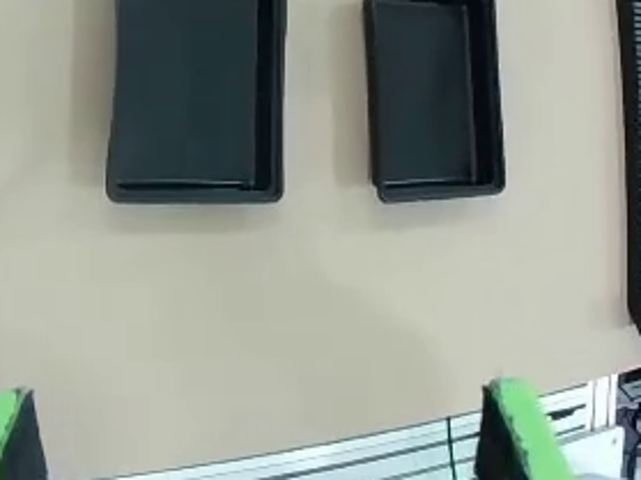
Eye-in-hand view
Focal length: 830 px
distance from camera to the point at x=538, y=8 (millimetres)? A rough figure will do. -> 788 millimeters
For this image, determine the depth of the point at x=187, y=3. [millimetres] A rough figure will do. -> 615 millimeters
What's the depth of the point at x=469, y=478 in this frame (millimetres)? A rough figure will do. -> 965 millimeters
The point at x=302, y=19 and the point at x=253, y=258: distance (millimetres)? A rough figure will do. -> 200 millimeters
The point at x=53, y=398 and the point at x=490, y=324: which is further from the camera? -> The point at x=490, y=324
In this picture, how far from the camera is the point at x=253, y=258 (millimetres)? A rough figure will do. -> 662 millimeters
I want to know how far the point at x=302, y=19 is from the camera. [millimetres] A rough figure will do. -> 664 millimeters
